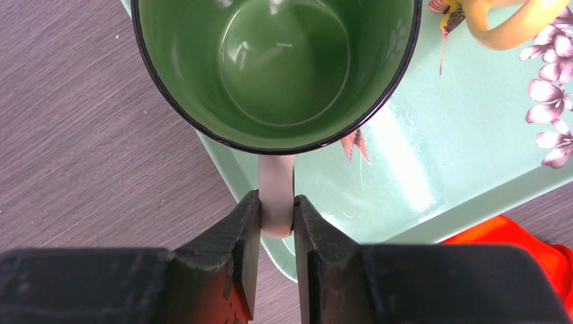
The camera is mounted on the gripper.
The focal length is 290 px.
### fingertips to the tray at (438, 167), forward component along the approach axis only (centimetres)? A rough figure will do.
6 cm

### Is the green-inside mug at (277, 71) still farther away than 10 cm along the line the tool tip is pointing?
nope

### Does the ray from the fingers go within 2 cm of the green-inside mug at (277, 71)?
nope

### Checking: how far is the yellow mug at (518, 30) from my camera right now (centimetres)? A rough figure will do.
12 cm

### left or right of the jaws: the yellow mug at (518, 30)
right

